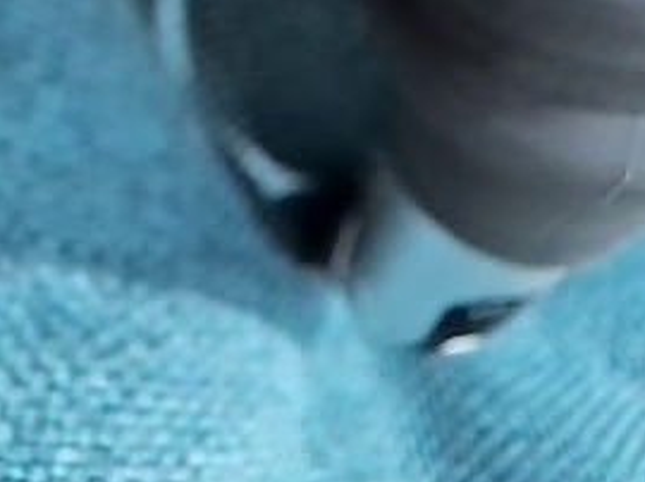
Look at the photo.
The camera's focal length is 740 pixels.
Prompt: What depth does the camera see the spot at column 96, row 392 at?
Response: 7.9 cm

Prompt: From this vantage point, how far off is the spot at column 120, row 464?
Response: 7.9 cm

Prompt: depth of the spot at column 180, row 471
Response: 8.3 cm

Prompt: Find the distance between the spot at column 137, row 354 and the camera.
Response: 8.1 cm

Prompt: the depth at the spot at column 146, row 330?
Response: 8.2 cm

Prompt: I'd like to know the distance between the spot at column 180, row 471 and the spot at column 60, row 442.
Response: 1.3 cm

